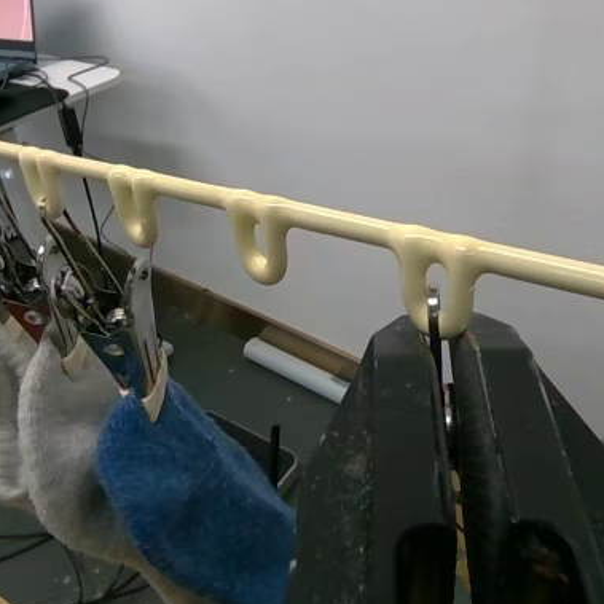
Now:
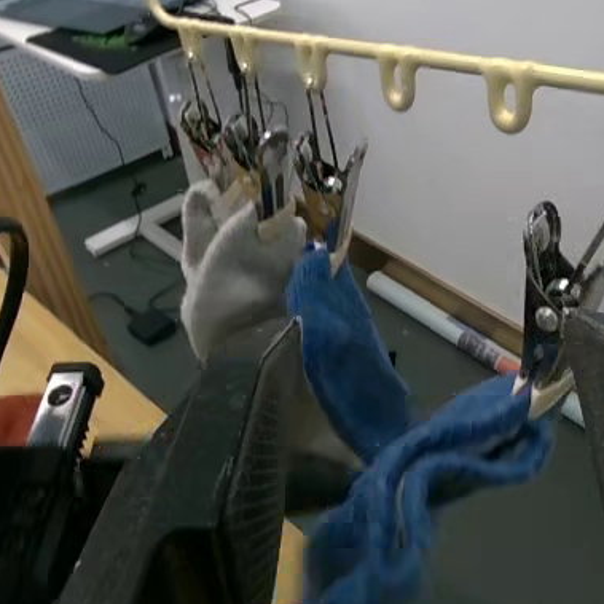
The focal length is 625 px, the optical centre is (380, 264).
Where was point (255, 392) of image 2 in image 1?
on the gripper
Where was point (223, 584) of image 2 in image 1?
on the gripper
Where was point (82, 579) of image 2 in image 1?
on the gripper
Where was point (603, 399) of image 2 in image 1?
on the gripper
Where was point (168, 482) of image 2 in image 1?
on the gripper
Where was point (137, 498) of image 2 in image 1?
on the gripper
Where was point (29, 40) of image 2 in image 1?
out of view
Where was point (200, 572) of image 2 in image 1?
on the gripper
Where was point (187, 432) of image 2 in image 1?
on the gripper
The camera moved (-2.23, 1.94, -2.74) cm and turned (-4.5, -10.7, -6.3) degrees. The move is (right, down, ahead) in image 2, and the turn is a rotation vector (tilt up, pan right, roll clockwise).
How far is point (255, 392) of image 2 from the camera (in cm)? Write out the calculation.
Match in image 1: it moves with the camera, so can't triangulate
Depth by eye ≈ 7.4 cm
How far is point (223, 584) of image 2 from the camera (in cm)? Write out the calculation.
Match in image 1: it moves with the camera, so can't triangulate
Depth by eye ≈ 6.2 cm
